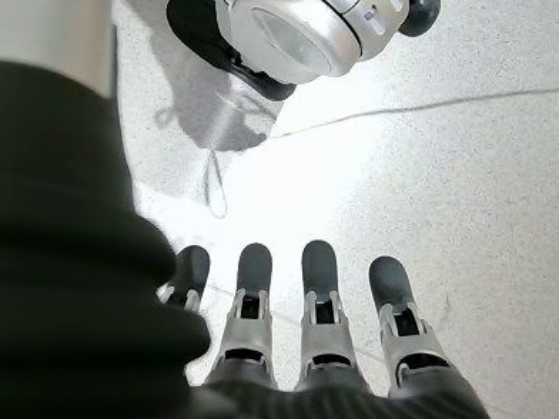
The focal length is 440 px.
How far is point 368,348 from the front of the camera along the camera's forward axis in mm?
620

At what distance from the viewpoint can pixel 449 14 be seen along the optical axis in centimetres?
57.0

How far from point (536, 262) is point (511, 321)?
0.086 meters

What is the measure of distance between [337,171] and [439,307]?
0.755 feet

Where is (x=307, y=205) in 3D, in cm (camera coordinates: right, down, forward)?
(3.6, -0.5, 58.1)

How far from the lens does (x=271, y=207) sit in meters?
0.575

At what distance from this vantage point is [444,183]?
599 mm

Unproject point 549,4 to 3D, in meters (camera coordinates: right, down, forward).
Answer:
(0.352, -0.269, 0.583)

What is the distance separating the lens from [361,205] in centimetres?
59.0

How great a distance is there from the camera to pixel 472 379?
64.1cm

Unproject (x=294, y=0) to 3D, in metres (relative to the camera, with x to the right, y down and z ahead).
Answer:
(0.009, -0.128, 0.265)

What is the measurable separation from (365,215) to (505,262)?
0.662 feet

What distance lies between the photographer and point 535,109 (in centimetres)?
59.9

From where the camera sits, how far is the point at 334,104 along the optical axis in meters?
0.567

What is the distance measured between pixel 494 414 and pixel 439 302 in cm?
17.5

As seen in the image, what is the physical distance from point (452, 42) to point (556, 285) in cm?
35.8

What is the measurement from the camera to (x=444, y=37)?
573 mm

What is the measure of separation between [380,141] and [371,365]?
0.298 meters
